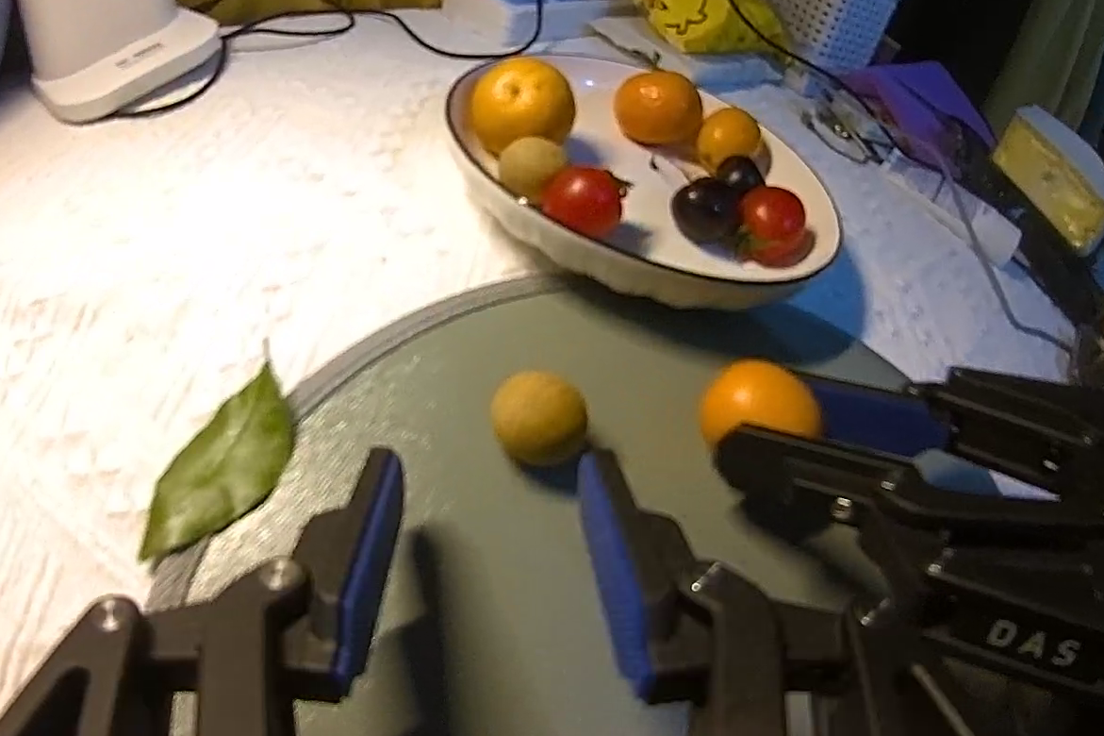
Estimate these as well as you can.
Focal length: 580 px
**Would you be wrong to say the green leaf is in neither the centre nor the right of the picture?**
No

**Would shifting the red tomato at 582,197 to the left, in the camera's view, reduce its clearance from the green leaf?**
Yes

